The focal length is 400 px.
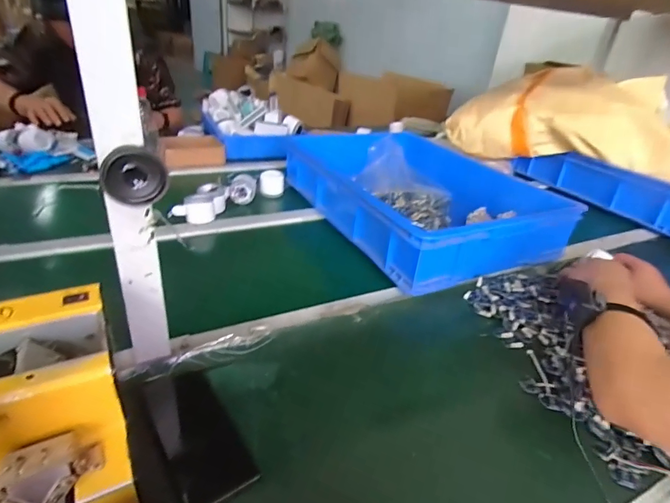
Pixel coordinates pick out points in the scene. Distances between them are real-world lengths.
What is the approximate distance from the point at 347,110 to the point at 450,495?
2471 mm

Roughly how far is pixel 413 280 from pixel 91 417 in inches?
18.61

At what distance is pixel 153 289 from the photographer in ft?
1.462

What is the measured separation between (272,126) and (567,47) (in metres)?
1.383

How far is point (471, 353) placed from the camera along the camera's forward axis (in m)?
0.580

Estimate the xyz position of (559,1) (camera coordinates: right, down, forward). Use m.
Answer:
(0.924, -1.026, 1.628)

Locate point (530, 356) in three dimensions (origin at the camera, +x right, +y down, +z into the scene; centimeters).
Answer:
(28.8, 15.4, 58.3)

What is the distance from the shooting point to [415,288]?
0.657m

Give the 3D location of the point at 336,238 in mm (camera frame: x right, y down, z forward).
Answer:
(5, -32, 991)

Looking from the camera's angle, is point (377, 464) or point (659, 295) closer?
point (377, 464)

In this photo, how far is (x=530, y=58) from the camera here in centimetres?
191.2

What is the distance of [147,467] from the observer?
1.812 feet

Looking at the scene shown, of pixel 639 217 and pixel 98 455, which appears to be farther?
pixel 639 217

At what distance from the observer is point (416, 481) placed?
0.479m

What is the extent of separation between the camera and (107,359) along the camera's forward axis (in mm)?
316

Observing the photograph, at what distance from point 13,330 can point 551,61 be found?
2130 millimetres

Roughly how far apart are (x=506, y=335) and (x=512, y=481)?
0.205 m

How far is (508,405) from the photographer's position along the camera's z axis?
51.9 cm

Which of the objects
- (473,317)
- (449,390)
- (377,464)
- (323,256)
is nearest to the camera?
(377,464)

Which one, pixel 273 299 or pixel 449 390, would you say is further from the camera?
pixel 273 299

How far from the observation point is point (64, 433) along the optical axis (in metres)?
0.307

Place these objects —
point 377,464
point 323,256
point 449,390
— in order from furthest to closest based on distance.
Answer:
point 323,256
point 449,390
point 377,464

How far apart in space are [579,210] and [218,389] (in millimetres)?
726
